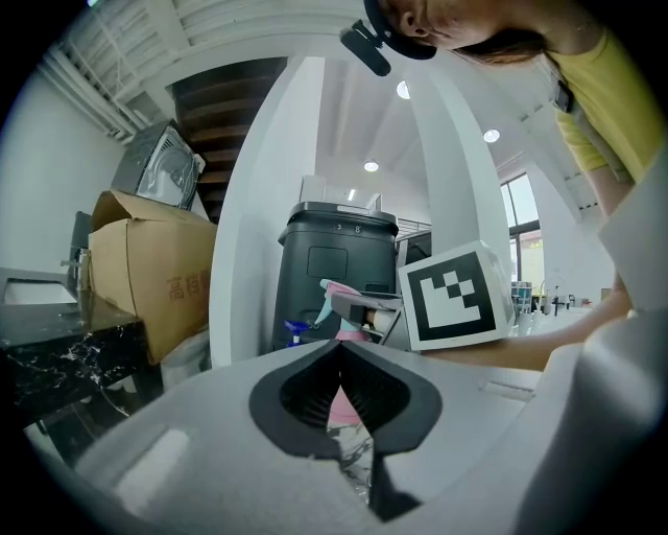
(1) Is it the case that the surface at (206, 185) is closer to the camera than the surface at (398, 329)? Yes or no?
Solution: No.
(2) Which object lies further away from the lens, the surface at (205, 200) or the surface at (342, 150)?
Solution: surface at (342, 150)
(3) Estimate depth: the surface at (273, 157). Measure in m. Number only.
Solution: 0.70
